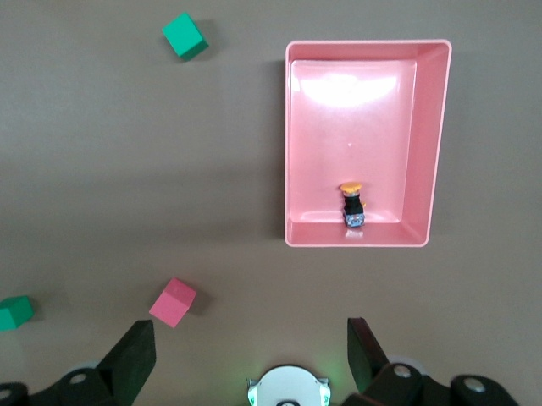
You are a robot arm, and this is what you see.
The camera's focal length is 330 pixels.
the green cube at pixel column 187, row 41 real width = 4.9 cm
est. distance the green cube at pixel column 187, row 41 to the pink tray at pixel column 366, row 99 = 31.9 cm
